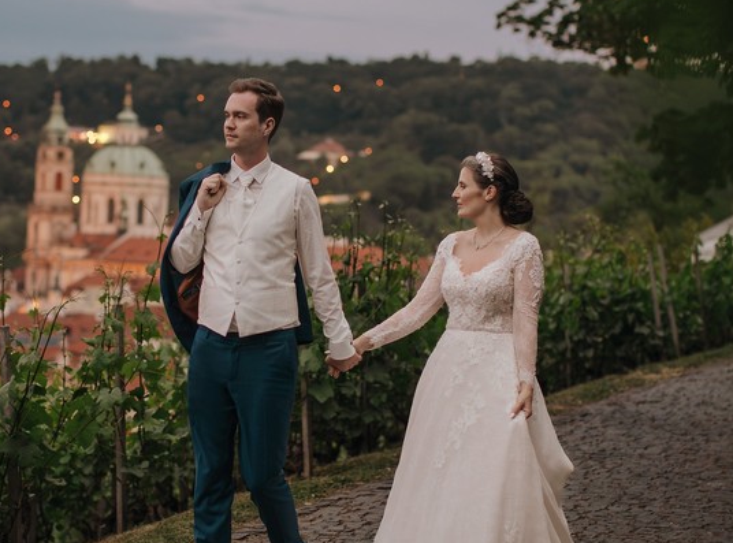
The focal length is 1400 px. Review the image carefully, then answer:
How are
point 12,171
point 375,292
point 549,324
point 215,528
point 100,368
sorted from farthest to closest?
point 12,171, point 549,324, point 375,292, point 100,368, point 215,528

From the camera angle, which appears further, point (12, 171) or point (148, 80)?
point (12, 171)

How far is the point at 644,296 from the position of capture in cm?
1208

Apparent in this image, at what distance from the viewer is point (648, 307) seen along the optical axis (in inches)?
476

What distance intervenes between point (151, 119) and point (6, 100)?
373 centimetres

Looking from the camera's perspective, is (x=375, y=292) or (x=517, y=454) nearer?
(x=517, y=454)

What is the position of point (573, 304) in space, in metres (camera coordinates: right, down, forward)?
(1.57, 0.25, 10.73)

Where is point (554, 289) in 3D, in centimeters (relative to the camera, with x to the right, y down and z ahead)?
(145, 14, 1095)

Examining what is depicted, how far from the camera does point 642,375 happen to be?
11019 millimetres

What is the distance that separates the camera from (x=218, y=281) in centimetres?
417

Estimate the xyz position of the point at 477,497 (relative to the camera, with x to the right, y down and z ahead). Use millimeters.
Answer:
(334, 677, 4202)

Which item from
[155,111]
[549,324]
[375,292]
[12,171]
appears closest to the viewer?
[375,292]

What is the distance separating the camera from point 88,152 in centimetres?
3198

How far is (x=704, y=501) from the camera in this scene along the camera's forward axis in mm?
6419

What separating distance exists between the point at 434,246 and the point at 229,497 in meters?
4.49

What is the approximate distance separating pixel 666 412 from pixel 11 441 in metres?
5.06

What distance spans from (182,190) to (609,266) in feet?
27.1

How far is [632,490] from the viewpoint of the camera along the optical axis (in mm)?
6622

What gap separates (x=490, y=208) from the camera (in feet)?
14.6

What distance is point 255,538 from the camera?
18.6 ft

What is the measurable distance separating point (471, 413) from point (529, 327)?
12.5 inches

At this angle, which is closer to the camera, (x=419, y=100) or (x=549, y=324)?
(x=549, y=324)

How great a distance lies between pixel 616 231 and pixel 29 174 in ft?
44.9
